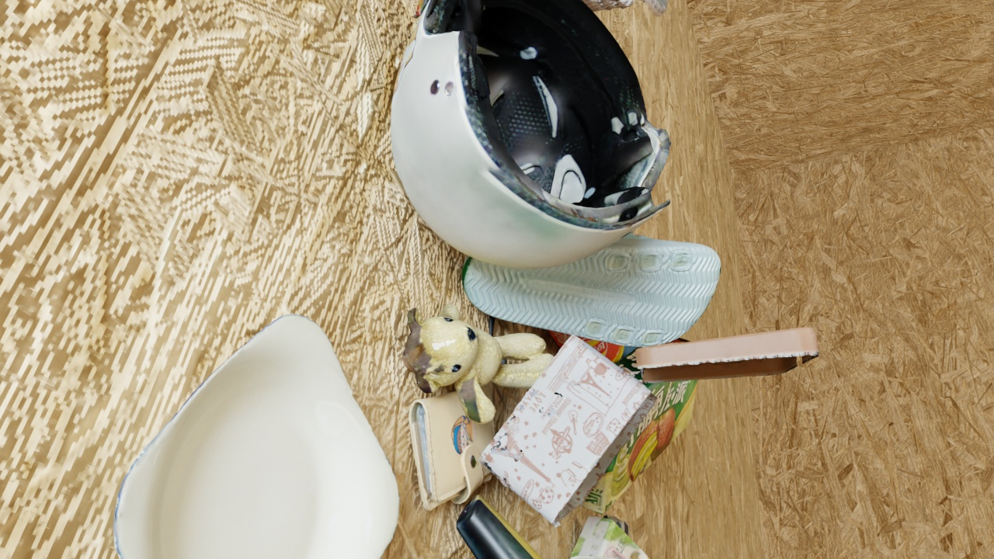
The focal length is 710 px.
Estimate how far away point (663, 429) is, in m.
0.55
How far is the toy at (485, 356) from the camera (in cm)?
56.7
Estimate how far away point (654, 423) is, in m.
0.79
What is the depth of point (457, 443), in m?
0.56
